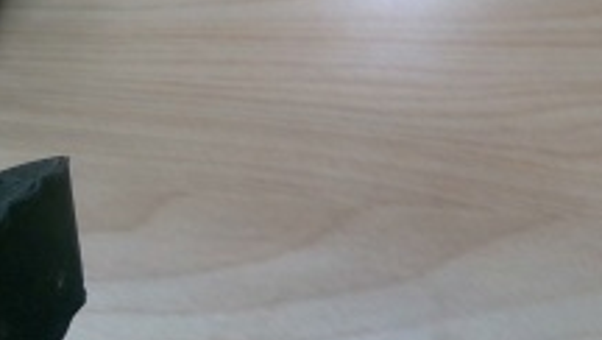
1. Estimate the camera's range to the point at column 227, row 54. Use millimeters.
It's about 207 mm away.
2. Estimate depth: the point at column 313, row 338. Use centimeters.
15 cm or so.
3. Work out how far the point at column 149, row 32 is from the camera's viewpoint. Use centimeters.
21 cm, roughly.
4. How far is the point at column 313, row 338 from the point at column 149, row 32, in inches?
approx 5 in
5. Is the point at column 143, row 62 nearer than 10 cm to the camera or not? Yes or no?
no
